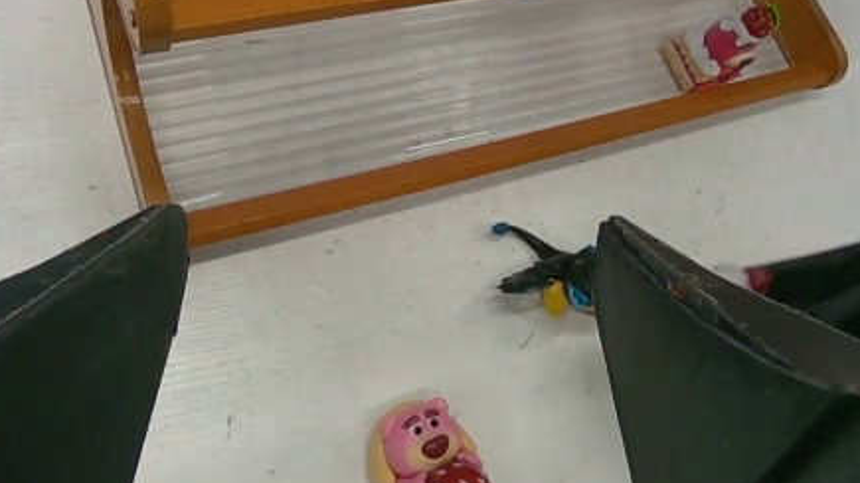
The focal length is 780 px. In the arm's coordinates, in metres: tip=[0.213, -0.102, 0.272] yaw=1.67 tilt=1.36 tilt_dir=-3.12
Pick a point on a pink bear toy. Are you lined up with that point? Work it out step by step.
Pink bear toy: pixel (431, 464)
Where the gripper would land if lowered straight down: (230, 402)
Error right in the image ≈ 0.090 m
Error up in the image ≈ -0.027 m
Image right, in the arm's axes = (cos(yaw), sin(yaw)) = (cos(1.67), sin(1.67)) = (-0.099, 0.995)
Image up, in the arm's axes = (-sin(yaw), cos(yaw)) = (-0.995, -0.099)
Move = error right × image right + error up × image up = 0.090 × (-0.099, 0.995) + (-0.027) × (-0.995, -0.099) = (0.018, 0.092) m
Goal = tip + move = (0.213, -0.102) + (0.018, 0.092) = (0.231, -0.010) m
Distance to move = √(0.018² + 0.092²) = 0.094 m
Lined up (within 0.02 m)? 0.094 ≥ 0.02, so no
